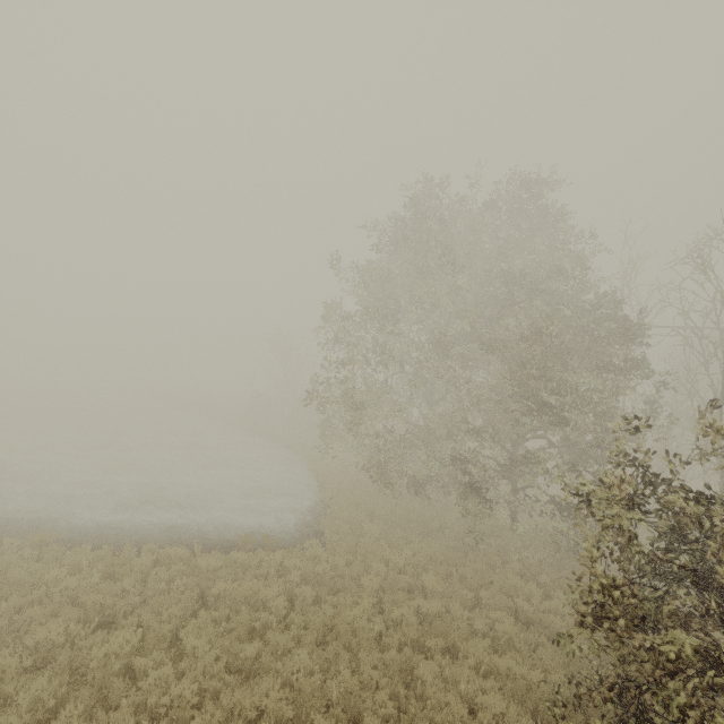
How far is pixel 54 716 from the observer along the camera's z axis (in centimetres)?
563

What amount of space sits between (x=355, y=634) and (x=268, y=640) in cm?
223

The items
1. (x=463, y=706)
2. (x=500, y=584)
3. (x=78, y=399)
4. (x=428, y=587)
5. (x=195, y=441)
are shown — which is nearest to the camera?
(x=463, y=706)

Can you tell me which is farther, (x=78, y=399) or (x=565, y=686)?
(x=78, y=399)

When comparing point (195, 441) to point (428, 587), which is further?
point (195, 441)

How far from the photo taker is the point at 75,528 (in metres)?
11.6

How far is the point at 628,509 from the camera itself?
5148 millimetres

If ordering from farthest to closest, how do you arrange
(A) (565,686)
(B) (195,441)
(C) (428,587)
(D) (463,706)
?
(B) (195,441)
(C) (428,587)
(A) (565,686)
(D) (463,706)

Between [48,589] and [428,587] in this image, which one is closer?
[48,589]

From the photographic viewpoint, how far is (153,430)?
31.5 meters

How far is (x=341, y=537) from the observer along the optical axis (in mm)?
13195

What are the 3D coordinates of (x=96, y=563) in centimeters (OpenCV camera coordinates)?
(-654, 498, 893)

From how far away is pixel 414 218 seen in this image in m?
15.6

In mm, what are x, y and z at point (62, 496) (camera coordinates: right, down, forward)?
(-11811, 5291, 14289)

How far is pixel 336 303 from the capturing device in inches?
692

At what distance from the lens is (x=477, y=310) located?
15.8 meters

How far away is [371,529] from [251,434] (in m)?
22.8

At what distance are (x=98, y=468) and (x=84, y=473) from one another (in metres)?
1.12

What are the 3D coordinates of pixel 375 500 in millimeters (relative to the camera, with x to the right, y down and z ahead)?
(647, 6897, 18016)

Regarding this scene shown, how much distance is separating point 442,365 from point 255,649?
11.7 meters

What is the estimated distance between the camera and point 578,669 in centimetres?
774

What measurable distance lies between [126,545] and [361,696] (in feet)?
24.1
